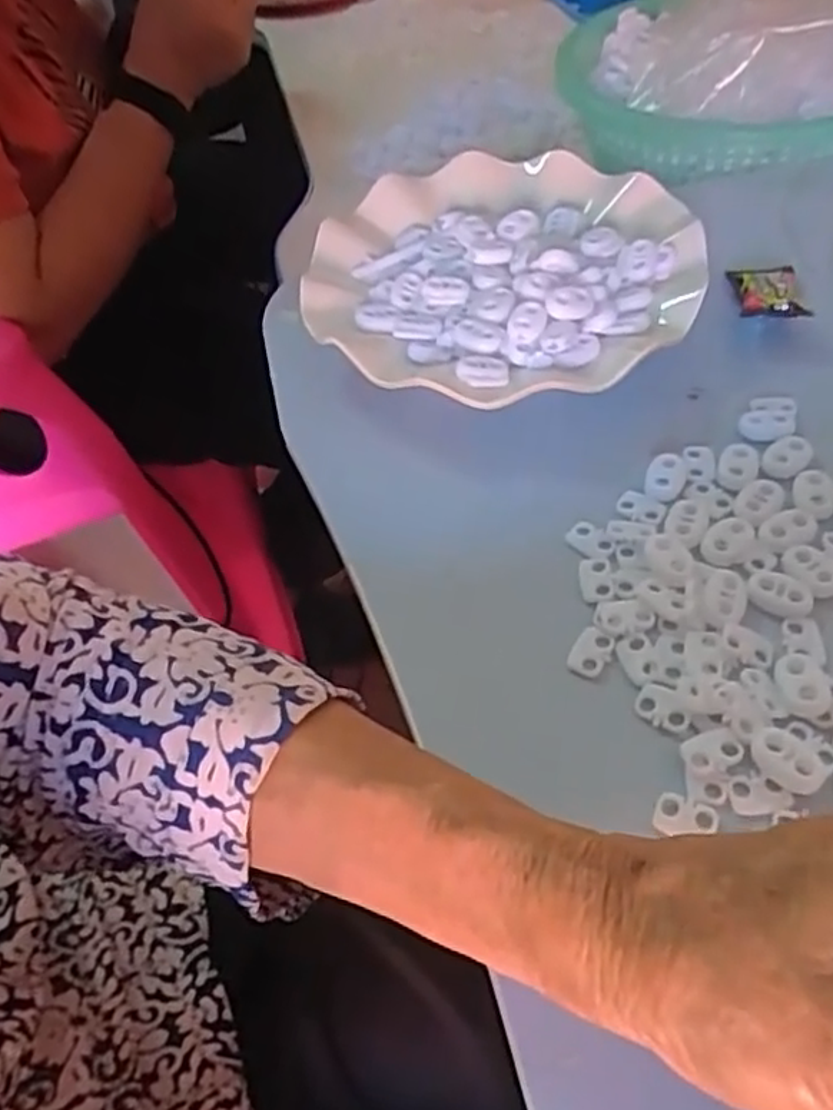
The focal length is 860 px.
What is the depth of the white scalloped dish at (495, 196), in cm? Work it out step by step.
Opposite edges: (300, 286), (708, 274)
Actual span ≈ 19.5 cm
Apparent span = sqrt((708 - 300)^2 + (286 - 274)^2) = 408 px
Distance = focal length * actual span / apparent span = 860 * 19.5 / 408 = 41.1 cm
